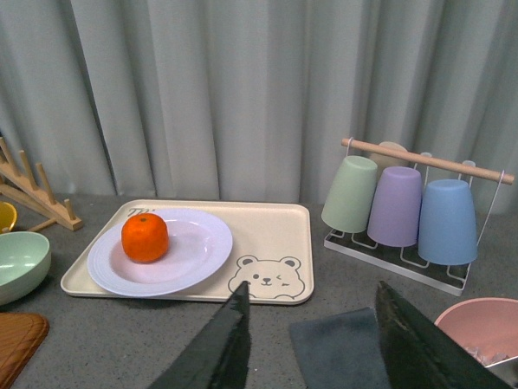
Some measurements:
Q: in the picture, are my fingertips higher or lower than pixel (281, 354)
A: The fingertips are higher in the picture.
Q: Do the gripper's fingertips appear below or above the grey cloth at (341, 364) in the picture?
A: The gripper's fingertips appear above the grey cloth at (341, 364) in the picture.
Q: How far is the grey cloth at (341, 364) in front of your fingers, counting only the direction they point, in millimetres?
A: Looks like 184 mm.
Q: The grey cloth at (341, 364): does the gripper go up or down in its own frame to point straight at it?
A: It's down.
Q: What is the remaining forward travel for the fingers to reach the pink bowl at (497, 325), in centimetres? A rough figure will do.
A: Something like 19 cm.
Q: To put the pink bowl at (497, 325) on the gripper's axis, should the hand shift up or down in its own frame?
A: It's down.
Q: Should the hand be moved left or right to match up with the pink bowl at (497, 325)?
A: Right, I think.
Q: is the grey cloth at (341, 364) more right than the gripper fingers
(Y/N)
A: Y
